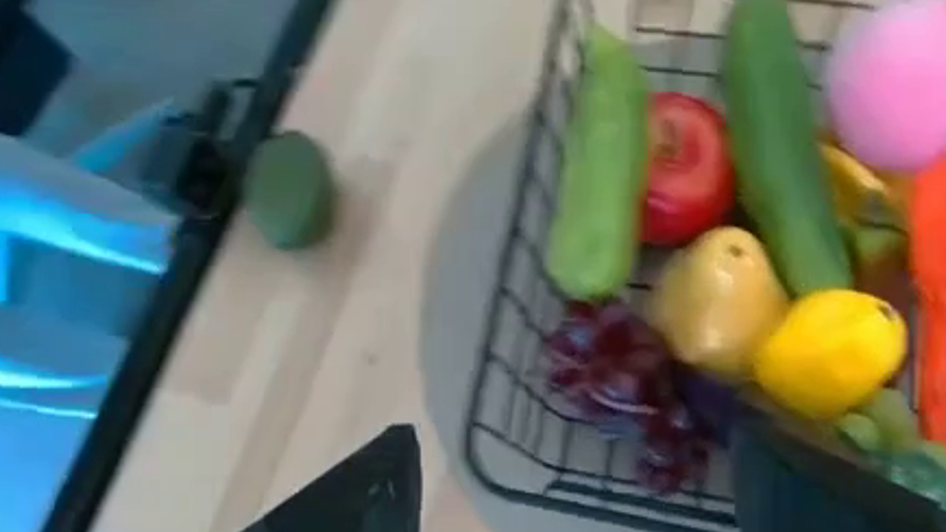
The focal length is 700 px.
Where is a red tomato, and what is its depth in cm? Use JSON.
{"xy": [687, 166], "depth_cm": 36.0}
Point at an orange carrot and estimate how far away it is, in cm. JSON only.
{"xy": [944, 280], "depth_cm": 30.8}
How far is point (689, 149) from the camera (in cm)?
36.1
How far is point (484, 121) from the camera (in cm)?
46.7
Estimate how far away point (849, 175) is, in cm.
34.4
